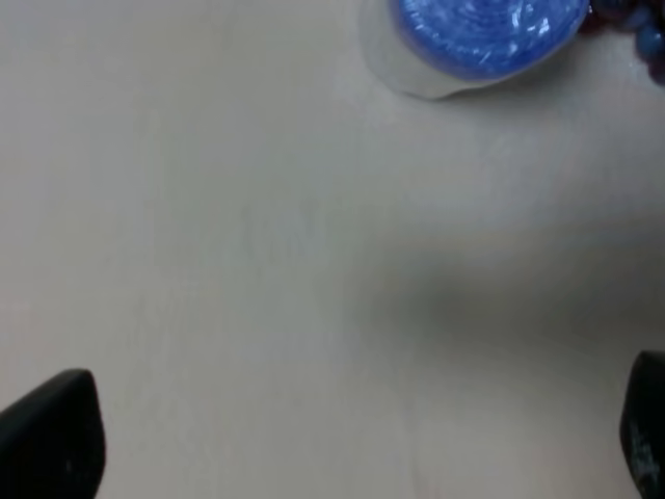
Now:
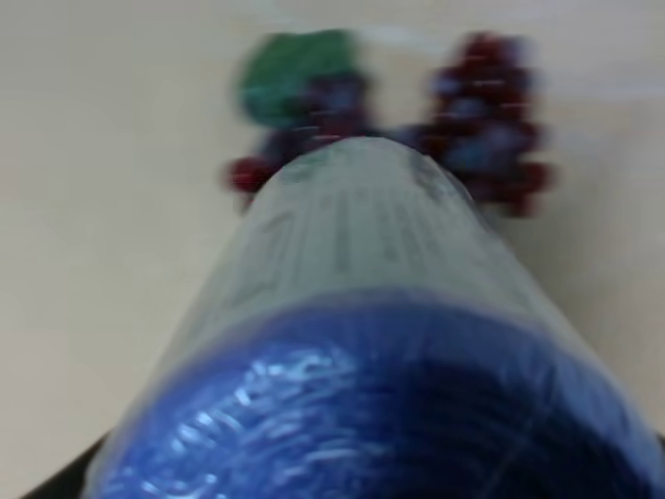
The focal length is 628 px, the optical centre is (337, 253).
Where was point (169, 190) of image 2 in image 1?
out of view
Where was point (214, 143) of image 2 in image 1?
out of view
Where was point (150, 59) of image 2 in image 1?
out of view
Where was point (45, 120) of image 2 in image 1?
out of view
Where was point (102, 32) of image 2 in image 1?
out of view
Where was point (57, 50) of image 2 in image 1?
out of view
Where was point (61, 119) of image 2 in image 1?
out of view
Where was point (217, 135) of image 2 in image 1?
out of view
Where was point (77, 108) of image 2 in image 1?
out of view
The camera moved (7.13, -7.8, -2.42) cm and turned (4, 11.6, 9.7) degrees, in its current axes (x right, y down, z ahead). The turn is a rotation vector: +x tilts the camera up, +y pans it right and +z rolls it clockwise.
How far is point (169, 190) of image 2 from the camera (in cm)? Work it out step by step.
Match in image 1: out of view, so can't triangulate
Depth ≈ 31.7 cm
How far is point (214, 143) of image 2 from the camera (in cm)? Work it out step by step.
Match in image 1: out of view, so can't triangulate
Depth ≈ 31.5 cm
